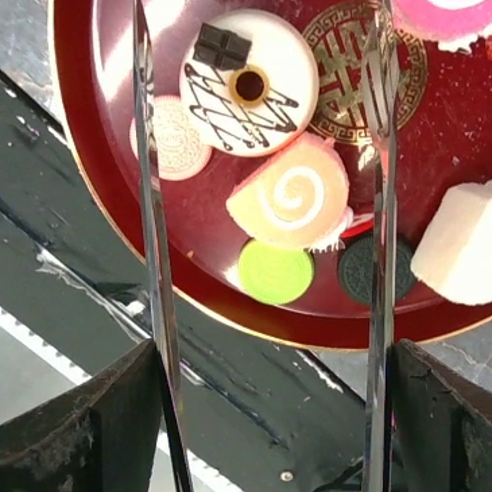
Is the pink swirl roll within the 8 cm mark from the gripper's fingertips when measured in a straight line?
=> Nope
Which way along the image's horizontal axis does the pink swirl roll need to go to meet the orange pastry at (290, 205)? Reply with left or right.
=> Left
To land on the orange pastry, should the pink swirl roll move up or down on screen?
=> Down
